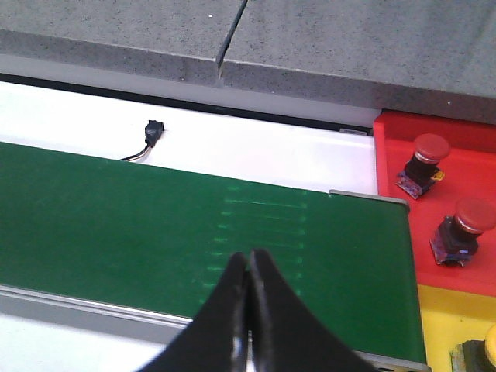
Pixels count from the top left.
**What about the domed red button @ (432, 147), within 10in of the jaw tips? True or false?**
False.

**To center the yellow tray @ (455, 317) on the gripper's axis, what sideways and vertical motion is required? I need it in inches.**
7.8 to the right / 7.4 down

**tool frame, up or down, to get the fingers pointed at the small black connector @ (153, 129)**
down

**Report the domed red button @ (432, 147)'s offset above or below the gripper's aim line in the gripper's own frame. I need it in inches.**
1.8 down

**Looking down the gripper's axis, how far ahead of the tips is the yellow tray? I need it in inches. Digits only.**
8.1

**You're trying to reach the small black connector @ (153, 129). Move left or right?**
left

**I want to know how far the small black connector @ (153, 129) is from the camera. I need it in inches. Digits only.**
20.5

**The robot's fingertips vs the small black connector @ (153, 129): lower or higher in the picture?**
Lower.

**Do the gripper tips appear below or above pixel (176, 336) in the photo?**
Above.

